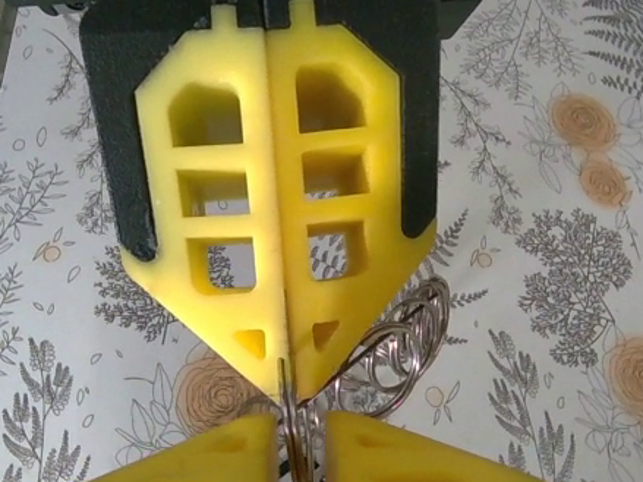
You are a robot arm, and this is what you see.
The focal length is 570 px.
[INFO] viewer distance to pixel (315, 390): 0.099 m.
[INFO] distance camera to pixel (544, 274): 0.287 m.
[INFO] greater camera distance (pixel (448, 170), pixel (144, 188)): Pixel (448, 170).
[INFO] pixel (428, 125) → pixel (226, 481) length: 0.058 m.
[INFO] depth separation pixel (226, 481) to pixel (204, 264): 0.024 m.
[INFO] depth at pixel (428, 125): 0.089 m.
